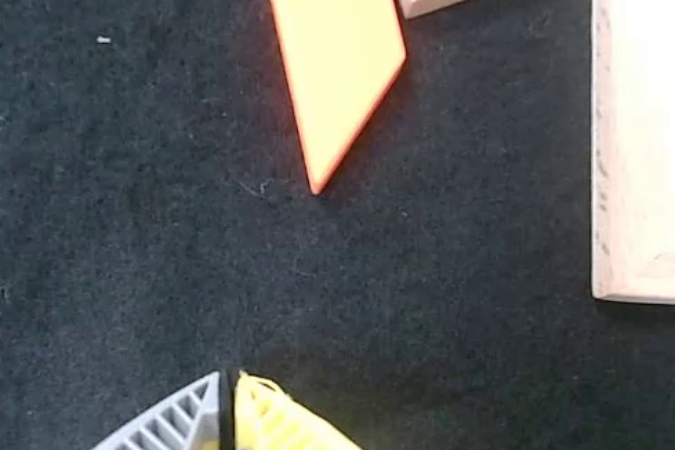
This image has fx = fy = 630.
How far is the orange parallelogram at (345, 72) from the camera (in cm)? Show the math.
Real size ≈ 2.4 cm
Edges: (289, 84), (405, 60)
Size in pixels = sqrt((405 - 289)^2 + (84 - 60)^2) = 118 px
Distance = focal length * real size / size in pixels = 630 * 2.4 / 118 = 12.8 cm
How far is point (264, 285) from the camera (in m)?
0.13
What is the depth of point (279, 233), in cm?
13.5
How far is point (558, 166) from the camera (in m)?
0.13
